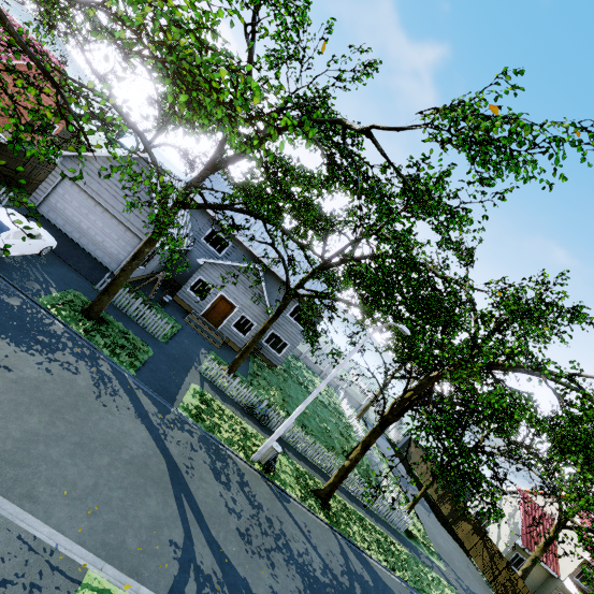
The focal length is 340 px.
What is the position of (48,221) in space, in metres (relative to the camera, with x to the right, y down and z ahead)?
(-12.90, -3.91, 18.23)

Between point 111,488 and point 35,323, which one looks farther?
point 35,323

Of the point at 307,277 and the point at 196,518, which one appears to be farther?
the point at 307,277

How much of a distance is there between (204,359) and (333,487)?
9690mm

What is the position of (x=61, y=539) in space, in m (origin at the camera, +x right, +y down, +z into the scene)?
(-4.93, 5.09, 7.37)

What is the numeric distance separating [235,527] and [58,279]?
12663 mm

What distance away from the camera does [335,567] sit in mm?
13473

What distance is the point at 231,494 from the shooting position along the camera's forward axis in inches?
491

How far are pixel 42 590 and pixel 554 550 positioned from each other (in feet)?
136

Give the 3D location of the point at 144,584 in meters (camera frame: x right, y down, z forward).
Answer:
(-3.41, 6.46, 7.83)

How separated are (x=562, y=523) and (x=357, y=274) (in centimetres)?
2729

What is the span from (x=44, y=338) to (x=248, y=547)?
9655 mm

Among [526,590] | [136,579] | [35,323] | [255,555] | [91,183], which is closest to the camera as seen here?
[136,579]

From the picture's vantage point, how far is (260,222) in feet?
98.3

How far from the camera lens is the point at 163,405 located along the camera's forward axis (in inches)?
548

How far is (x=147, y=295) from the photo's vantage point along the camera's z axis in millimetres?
21477

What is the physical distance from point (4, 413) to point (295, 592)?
390 inches

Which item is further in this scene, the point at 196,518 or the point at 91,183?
the point at 91,183

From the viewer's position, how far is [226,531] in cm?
1086

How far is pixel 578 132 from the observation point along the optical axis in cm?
571

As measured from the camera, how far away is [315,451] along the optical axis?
21145 millimetres

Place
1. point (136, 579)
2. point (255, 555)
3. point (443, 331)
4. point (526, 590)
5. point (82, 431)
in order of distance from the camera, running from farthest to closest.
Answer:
point (526, 590)
point (443, 331)
point (255, 555)
point (82, 431)
point (136, 579)

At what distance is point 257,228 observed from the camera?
95.1 ft
